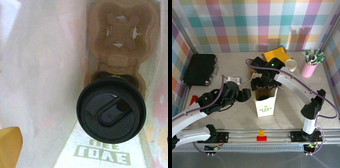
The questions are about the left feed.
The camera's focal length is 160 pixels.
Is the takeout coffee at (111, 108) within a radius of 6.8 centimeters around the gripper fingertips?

No.

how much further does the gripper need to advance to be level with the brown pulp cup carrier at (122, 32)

Approx. 219 millimeters.

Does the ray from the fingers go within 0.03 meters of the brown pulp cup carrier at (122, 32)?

No.

